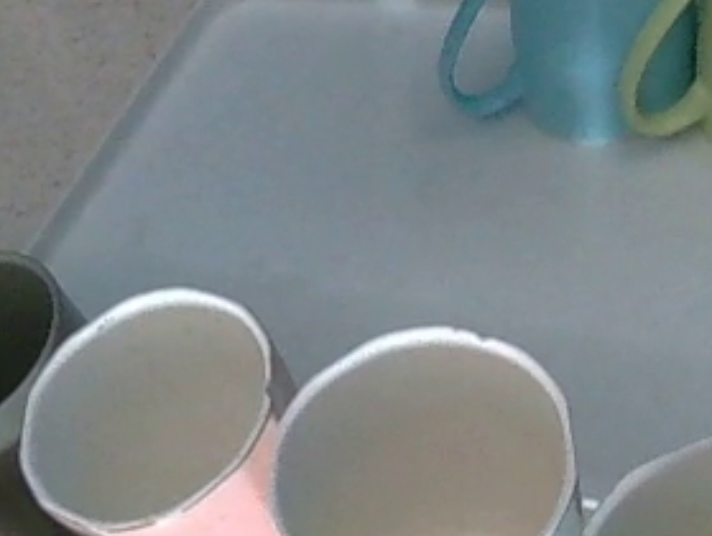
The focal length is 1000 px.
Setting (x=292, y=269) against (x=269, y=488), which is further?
(x=292, y=269)

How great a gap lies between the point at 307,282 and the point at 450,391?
6.89 inches

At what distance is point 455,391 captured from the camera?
11.52 inches

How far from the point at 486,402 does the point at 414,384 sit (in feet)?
0.071

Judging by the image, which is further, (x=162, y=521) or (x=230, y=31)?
(x=230, y=31)

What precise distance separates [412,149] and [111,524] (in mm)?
274

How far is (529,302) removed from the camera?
1.370 feet

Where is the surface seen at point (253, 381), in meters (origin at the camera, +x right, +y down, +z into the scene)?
(-0.032, 0.036, 0.315)

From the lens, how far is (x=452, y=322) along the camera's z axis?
42.2cm

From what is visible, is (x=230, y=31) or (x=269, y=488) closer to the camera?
(x=269, y=488)

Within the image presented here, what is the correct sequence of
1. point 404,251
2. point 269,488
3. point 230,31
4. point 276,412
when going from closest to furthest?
point 269,488 → point 276,412 → point 404,251 → point 230,31

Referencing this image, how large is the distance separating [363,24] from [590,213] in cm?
19.3

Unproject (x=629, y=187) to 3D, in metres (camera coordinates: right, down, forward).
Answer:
(0.119, -0.034, 0.442)

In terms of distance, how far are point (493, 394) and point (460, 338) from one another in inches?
0.80

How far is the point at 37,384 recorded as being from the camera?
12.23 inches

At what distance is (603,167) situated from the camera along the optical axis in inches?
17.87

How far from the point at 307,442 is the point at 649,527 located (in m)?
0.097

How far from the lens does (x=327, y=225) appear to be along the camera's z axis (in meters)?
0.477

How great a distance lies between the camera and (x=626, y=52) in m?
0.426

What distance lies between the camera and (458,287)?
0.433m

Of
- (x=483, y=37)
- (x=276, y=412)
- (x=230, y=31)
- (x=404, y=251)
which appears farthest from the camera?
(x=230, y=31)

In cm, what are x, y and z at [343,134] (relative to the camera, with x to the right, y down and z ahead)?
(-0.6, -6.5, 51.4)

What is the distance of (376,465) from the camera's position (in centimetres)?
31.0
